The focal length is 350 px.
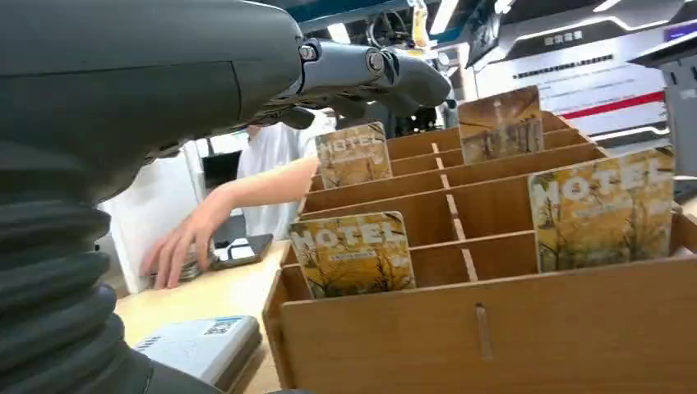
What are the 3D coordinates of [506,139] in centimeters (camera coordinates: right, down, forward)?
(10.3, -4.0, 23.9)

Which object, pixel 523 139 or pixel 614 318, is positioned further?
pixel 523 139

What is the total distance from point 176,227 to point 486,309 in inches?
20.72

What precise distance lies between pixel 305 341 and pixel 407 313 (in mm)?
52

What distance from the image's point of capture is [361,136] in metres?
0.274

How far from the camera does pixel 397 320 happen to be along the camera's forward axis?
162 mm

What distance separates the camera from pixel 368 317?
16.4 cm

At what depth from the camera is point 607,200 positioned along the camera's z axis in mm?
146

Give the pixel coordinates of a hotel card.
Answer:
[352, 254]

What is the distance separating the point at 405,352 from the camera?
0.540 feet

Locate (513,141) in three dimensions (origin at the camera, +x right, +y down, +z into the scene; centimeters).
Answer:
(10.8, -3.9, 23.9)

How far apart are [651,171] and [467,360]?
0.366 ft

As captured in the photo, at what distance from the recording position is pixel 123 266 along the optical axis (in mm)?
455

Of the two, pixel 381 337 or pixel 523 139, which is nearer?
pixel 381 337

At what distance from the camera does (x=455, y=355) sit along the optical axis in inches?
6.34

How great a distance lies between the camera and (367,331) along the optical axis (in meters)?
0.166
